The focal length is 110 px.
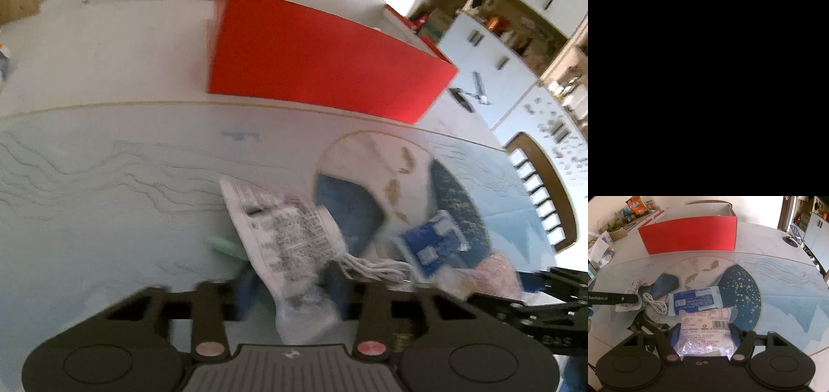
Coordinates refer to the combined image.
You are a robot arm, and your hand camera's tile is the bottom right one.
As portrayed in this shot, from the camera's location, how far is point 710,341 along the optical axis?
0.113 m

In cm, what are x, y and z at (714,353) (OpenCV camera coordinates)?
(0.9, 5.9, 11.0)

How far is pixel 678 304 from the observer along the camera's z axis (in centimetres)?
20.2

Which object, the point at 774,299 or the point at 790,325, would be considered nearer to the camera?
the point at 790,325

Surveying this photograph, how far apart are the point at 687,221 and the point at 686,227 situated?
0.020 metres

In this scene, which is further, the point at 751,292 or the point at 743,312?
the point at 751,292

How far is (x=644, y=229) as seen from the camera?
0.787 feet

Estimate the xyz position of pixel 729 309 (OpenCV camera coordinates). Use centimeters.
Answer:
(3.1, 1.3, 14.4)

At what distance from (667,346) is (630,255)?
45.9 cm

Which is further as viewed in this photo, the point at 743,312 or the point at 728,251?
the point at 728,251

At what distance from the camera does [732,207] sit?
2.692 feet

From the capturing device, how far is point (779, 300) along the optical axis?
0.206 meters

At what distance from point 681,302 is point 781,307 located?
0.667ft

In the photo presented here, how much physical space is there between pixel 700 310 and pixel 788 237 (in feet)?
1.695

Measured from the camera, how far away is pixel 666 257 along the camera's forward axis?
1.006ft

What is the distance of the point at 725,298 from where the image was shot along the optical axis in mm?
219

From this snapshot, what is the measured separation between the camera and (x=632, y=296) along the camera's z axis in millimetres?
181
